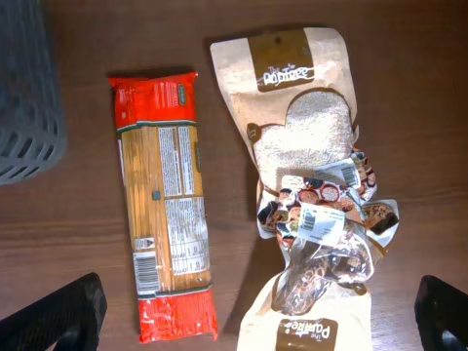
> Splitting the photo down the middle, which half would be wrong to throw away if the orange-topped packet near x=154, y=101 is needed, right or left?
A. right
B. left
B.
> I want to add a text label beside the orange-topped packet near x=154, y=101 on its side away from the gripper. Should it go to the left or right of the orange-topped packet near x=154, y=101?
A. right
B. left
B.
